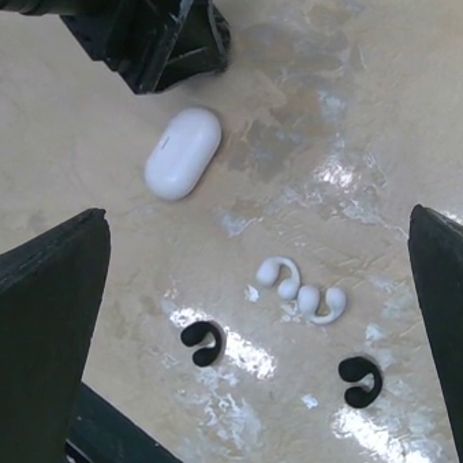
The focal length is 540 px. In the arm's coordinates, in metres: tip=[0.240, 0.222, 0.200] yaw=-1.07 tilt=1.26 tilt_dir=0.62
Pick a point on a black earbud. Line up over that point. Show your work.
Black earbud: pixel (355, 368)
Going straight down, the gripper lands at: (372, 291)
Offset right in the picture ≈ -0.011 m
Offset up in the picture ≈ -0.042 m
Picture right, in the arm's axes = (cos(yaw), sin(yaw)) = (cos(-1.07), sin(-1.07)) = (0.480, -0.877)
Picture up, in the arm's axes = (-sin(yaw), cos(yaw)) = (0.877, 0.480)
Move = offset right · picture right + offset up · picture up = -0.011 · (0.480, -0.877) + (-0.042) · (0.877, 0.480) = (-0.042, -0.011) m
Target = tip + move = (0.240, 0.222) + (-0.042, -0.011) = (0.198, 0.211) m
Distance to move = √((-0.042)² + (-0.011)²) = 0.043 m
Lined up before the move (within 0.02 m)? 0.043 ≥ 0.02, so no
